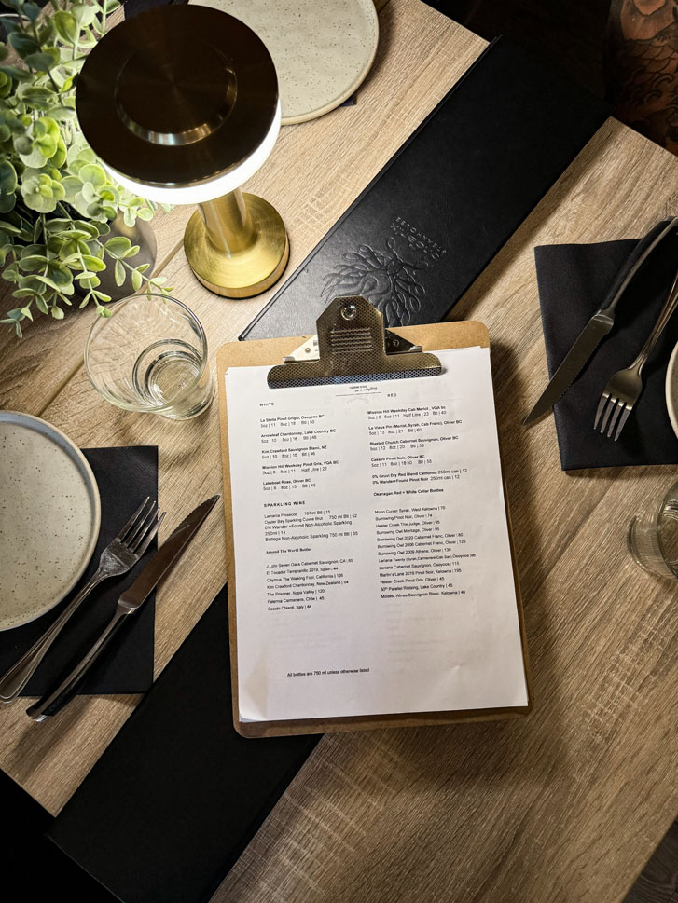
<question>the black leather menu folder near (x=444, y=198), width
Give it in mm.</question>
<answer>156 millimetres.</answer>
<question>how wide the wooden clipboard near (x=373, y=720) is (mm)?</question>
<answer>223 millimetres.</answer>
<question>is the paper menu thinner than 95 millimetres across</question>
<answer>No.</answer>
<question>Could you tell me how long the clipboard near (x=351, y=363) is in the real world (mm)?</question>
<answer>332 millimetres.</answer>
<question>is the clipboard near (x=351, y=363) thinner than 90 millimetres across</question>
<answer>No.</answer>
